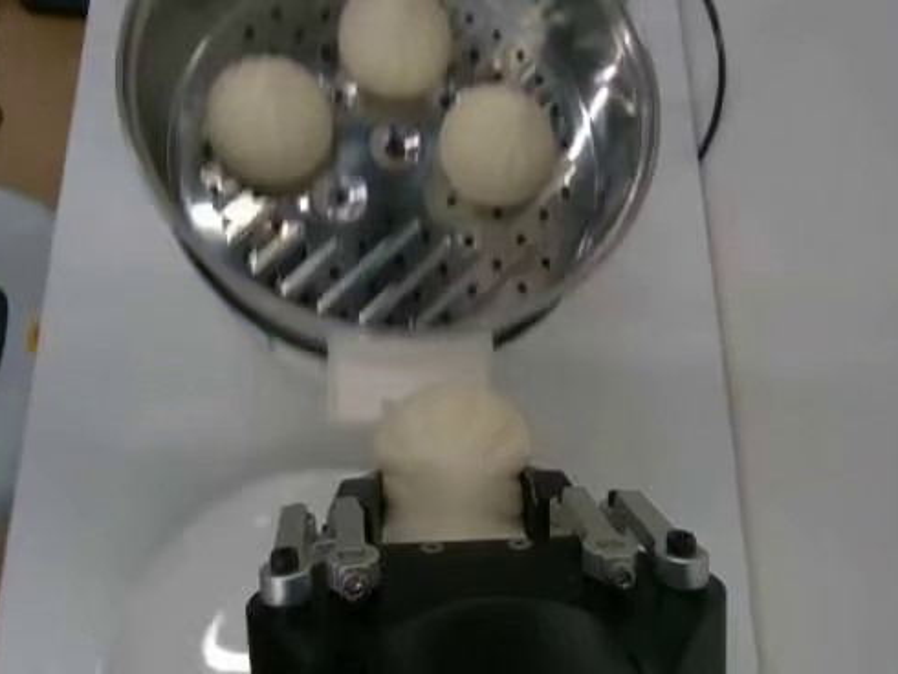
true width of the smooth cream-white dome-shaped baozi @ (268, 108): 2.9 inches
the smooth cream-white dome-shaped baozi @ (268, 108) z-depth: 13.5 inches
